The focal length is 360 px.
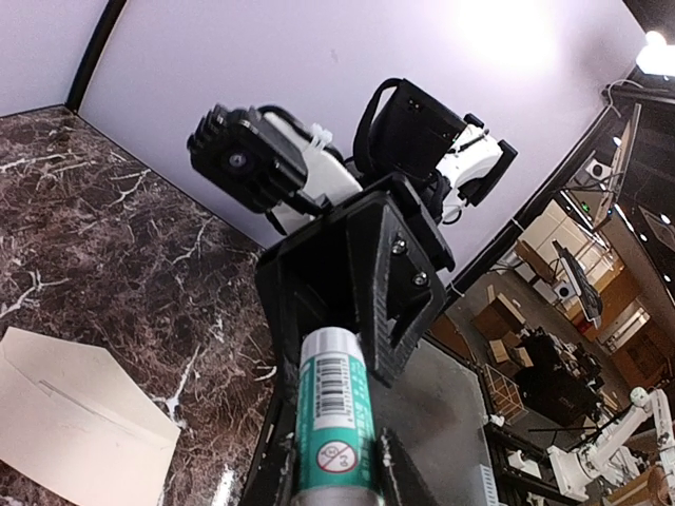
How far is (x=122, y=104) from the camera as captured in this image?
2.320ft

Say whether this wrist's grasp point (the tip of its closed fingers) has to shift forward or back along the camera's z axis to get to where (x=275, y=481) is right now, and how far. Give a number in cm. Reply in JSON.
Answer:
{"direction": "back", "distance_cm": 2.6}

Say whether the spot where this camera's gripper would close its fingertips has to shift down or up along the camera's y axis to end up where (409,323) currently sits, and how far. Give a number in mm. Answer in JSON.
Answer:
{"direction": "up", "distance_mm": 24}

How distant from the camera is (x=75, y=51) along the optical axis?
0.593 metres

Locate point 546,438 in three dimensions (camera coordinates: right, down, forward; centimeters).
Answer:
(196.7, 165.5, 256.4)

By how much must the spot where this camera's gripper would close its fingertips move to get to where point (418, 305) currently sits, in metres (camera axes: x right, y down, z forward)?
(0.041, -0.029, 0.078)

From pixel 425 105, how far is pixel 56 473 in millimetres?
421

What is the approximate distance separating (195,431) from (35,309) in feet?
0.769

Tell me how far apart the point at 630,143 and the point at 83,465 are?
871 millimetres

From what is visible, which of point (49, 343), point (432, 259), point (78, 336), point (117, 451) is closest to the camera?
point (432, 259)

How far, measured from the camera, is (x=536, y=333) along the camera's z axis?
10.492 feet

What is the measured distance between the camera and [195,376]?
41.0 centimetres

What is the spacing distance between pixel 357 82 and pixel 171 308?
0.519 m

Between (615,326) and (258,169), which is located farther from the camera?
(615,326)

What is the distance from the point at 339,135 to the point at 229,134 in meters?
0.580

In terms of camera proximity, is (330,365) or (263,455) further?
(263,455)

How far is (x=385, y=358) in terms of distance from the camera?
0.127 m

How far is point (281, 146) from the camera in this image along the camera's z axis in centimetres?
16.0

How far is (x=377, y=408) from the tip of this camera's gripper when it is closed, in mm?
522

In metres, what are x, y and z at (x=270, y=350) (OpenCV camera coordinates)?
(-0.088, 0.145, 0.529)

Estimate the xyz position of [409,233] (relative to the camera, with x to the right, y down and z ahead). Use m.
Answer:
(0.039, -0.010, 0.173)

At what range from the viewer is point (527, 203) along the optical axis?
68.7cm

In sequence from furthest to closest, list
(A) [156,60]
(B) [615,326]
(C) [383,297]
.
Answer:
(B) [615,326] → (A) [156,60] → (C) [383,297]

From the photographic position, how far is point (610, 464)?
2.034 feet

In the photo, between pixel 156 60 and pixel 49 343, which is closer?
pixel 49 343

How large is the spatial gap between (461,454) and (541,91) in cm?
73.4

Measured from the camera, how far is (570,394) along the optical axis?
279.7 cm
